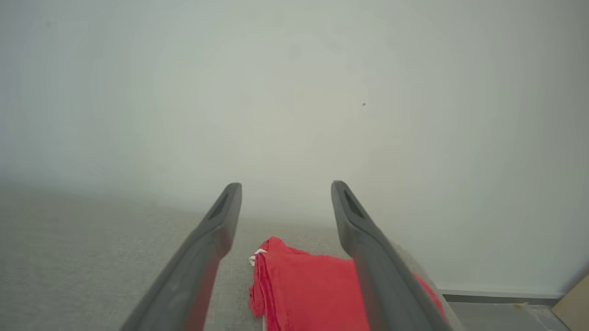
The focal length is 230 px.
Please report the distance between the lens and the point at (99, 276). (in mm) Answer in a sentence.
From the viewpoint of this photo, the point at (99, 276) is 220 mm away.
How far does the point at (342, 272) lie from the point of view of this shot? (in mm) Answer in a sentence.
The point at (342, 272) lies at roughly 253 mm from the camera.
what is distance of the point at (80, 274) to the camera
(in mm) Answer in a sentence.
The distance from the camera to the point at (80, 274) is 216 mm.
How far does the camera sit from the point at (522, 131)? (in mm) Answer in a sentence.
The camera is separated from the point at (522, 131) by 453 mm.
distance from camera to the point at (498, 270)? (in mm) Answer in a sentence.
The point at (498, 270) sits 609 mm from the camera.
More than 600 mm between the camera and the point at (372, 44)? Write 1 for yes and 0 for no.
0
